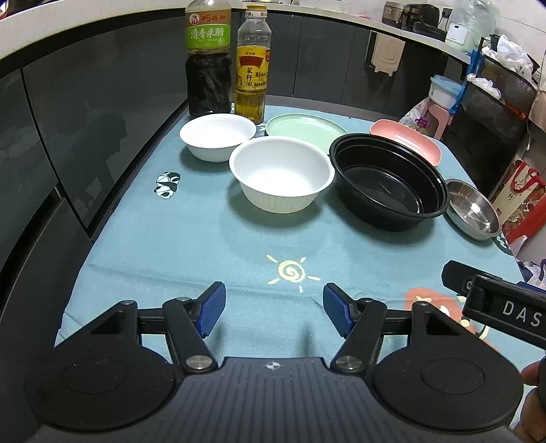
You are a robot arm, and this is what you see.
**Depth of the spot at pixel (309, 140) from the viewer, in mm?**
405 millimetres

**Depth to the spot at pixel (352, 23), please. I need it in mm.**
1168 millimetres

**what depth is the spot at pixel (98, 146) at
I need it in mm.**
356 millimetres

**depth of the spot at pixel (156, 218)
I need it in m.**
0.271 metres

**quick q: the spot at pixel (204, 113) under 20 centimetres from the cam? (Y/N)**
N

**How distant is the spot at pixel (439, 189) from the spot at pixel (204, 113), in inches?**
15.6 inches

